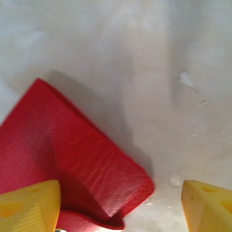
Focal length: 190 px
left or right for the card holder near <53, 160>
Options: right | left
left
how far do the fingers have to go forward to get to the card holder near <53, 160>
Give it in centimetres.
1.1 centimetres
